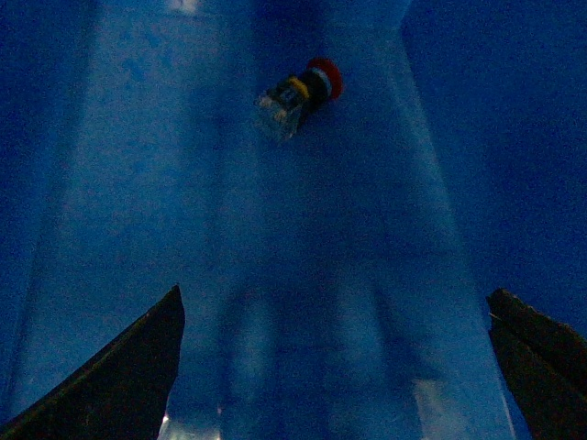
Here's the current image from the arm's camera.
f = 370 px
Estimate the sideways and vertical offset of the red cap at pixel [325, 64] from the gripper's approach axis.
right: 0.5 in; up: 1.2 in

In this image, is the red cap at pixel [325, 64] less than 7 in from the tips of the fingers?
no

